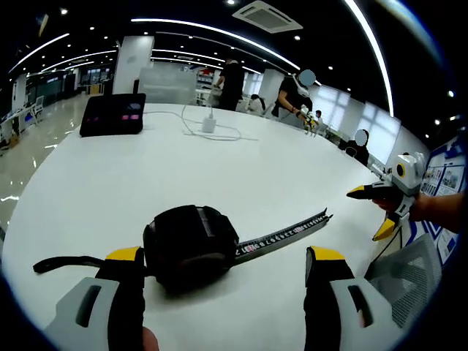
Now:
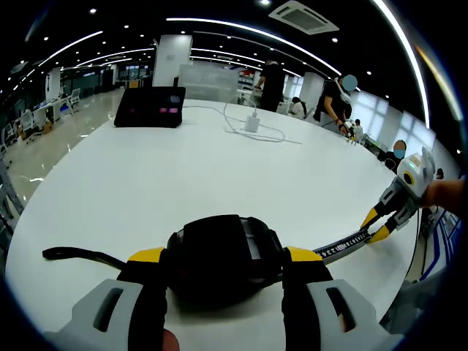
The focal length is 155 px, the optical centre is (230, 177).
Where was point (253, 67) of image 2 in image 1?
[213, 66]
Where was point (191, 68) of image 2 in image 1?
[151, 70]
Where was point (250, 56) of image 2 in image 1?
[210, 55]
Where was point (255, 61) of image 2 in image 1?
[215, 60]
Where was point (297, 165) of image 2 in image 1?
[253, 160]
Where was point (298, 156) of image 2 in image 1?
[254, 151]
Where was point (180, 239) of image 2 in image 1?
[152, 229]
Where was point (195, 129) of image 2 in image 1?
[156, 134]
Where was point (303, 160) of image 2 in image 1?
[259, 155]
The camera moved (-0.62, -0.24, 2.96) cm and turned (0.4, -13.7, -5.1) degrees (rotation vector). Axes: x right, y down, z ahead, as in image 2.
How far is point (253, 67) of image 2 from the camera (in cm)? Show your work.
Match in image 1: (213, 66)
Lens distortion: too large to triangulate
Depth ~ 500.1 cm
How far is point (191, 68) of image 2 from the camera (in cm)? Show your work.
Match in image 1: (151, 70)
Lens distortion: too large to triangulate
Depth ~ 87.9 cm
